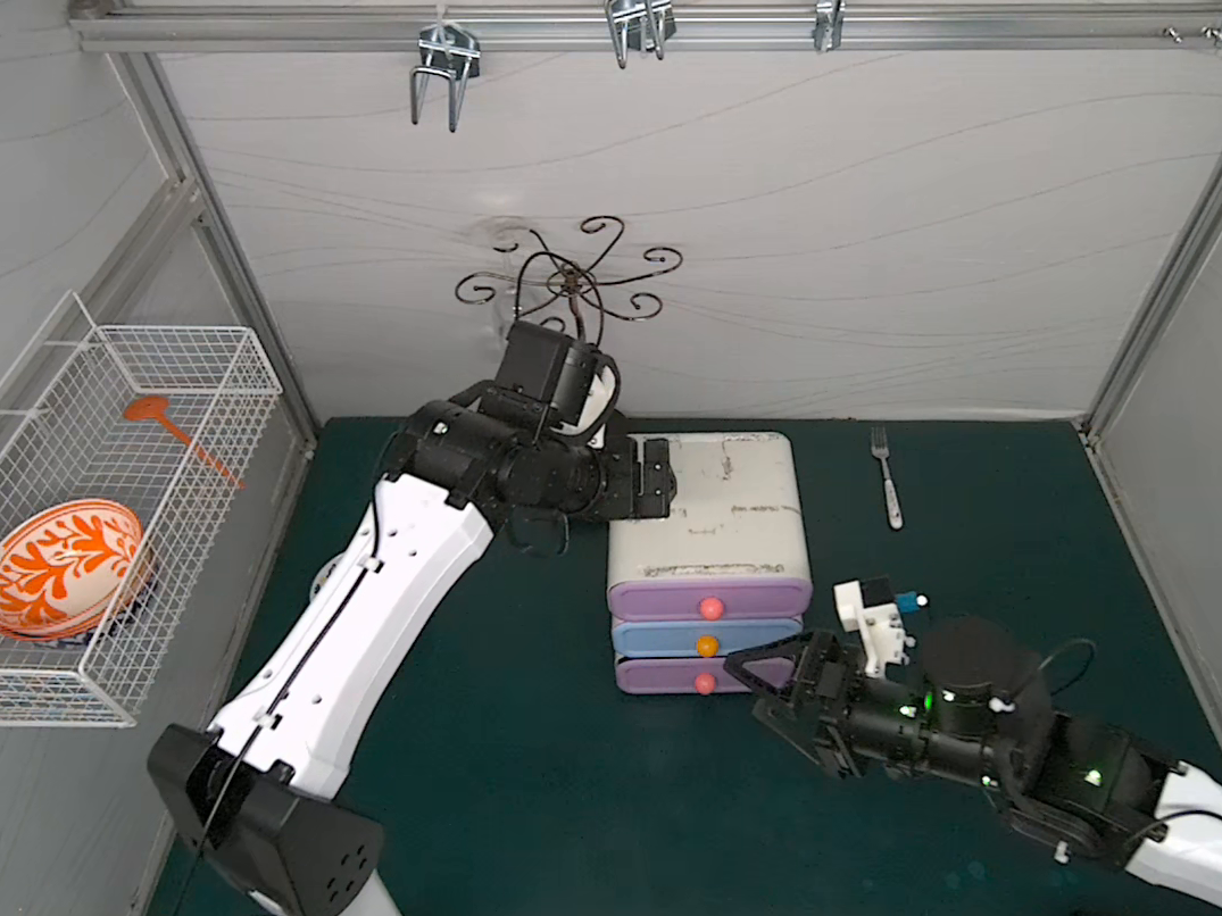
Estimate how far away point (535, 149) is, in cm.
92.9
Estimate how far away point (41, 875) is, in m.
0.68
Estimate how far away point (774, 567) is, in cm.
79.7
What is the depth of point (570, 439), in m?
0.63
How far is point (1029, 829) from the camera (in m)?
0.52
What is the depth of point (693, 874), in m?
0.84
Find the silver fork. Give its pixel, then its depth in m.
(876, 436), 1.218 m
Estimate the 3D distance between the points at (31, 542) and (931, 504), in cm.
98.7
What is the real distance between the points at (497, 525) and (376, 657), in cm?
10.5
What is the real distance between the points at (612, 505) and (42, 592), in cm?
43.9
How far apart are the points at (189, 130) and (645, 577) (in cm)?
70.0
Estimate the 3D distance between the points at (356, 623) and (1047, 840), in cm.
43.6
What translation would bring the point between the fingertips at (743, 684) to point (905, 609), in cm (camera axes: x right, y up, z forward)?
12.6, 6.3, -1.6
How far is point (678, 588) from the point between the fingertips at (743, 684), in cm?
14.8
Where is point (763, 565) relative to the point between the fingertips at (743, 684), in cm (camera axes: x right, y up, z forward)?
2.9, 8.7, 12.2
